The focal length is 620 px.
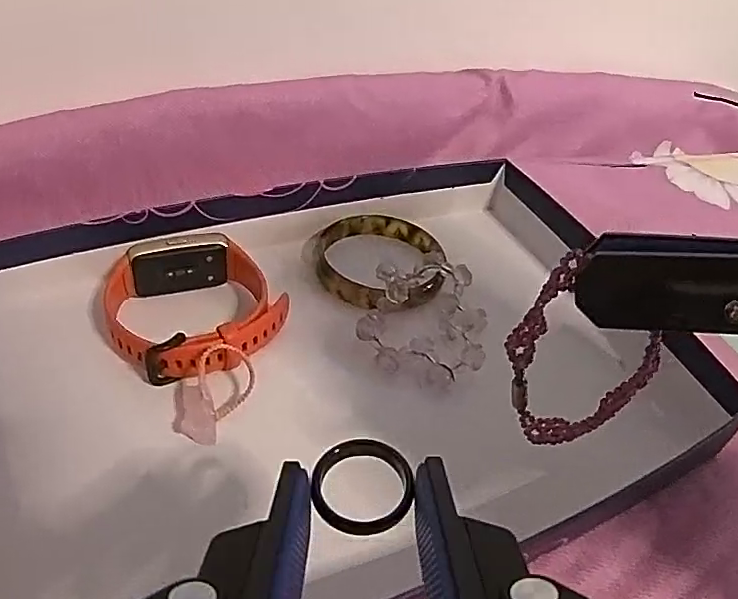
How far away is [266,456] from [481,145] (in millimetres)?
288

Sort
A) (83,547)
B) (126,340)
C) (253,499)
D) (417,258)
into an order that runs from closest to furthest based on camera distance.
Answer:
1. (83,547)
2. (253,499)
3. (126,340)
4. (417,258)

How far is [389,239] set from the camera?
1.008 ft

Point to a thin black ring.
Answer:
(361,498)

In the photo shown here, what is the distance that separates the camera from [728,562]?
0.187 meters

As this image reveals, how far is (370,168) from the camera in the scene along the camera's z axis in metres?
0.383

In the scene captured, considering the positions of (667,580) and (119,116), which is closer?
(667,580)

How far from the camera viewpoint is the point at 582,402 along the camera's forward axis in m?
0.241

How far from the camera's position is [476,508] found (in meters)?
0.199

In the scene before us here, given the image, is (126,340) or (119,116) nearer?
(126,340)

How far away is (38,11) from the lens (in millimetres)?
260

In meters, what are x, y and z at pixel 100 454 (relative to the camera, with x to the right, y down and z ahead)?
(-0.094, 0.053, 0.195)

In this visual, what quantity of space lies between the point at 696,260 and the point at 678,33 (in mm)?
472

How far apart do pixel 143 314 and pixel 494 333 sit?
15.1cm

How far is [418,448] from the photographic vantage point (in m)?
0.215

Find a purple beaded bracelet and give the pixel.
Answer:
[537, 358]

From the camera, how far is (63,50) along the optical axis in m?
0.280

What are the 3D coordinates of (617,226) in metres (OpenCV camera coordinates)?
(0.151, -0.046, 0.351)

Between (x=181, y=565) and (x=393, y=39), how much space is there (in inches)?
12.78
